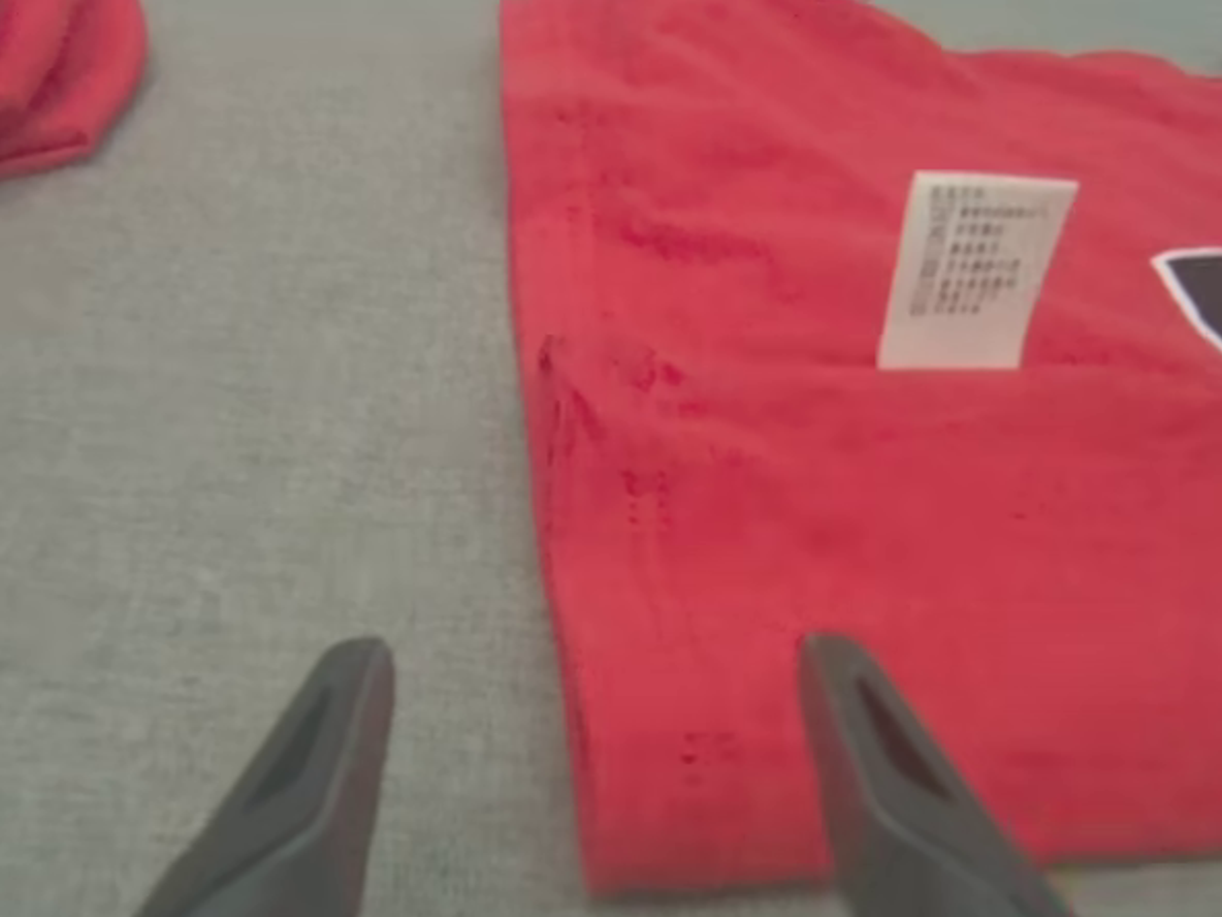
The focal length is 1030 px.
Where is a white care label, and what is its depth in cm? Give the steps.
Position in the image: (983, 215)
Edge pixels: (956, 369), (996, 177)
Size in the image = sqrt((996 - 956)**2 + (369 - 177)**2) = 196 px
Real size ~ 3.1 cm
Distance from the camera = focal length * real size / size in the image = 1030 * 3.1 / 196 = 16.3 cm
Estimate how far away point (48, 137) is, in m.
0.204
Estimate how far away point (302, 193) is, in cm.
21.0
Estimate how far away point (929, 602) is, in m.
0.143
